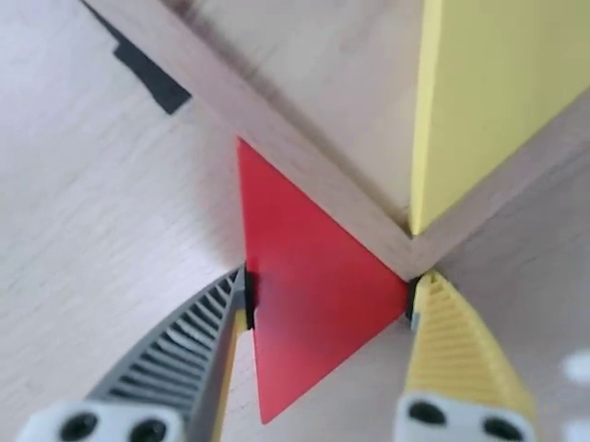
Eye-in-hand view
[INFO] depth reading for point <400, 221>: 11.3 cm
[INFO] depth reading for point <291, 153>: 10.2 cm
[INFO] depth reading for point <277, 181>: 10.7 cm
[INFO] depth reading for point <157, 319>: 12.8 cm
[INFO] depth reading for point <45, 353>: 13.4 cm
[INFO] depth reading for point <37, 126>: 10.2 cm
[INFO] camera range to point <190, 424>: 7.1 cm
